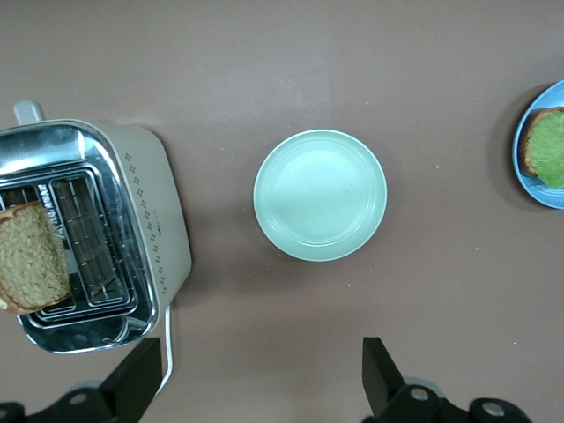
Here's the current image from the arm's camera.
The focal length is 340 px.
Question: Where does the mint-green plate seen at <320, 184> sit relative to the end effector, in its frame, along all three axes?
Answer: 0.064 m right / 0.077 m up / 0.366 m forward

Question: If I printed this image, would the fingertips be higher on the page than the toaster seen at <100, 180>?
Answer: no

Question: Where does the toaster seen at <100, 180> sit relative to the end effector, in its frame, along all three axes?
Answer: 0.172 m left / 0.082 m up / 0.180 m forward

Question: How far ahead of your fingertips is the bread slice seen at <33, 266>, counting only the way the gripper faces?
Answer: 0.177 m

